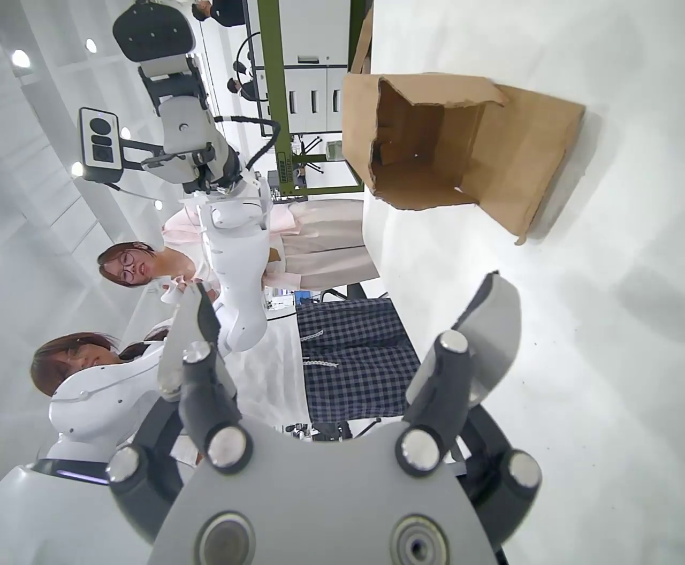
1. From the camera, how far is the carton at (481, 154) (cm)? Roughly is fine. Digits only.
18
2. Say which is more distant from the camera: pixel (71, 36) or pixel (397, 241).
pixel (71, 36)
3. how far is it pixel (66, 422) to the carton at (481, 154)
I need it in cm. Roughly is fine. Digits only.
62
4. Is the distance from the camera to pixel (304, 303) smaller than the distance from the camera to pixel (55, 284)? (yes/no)
yes
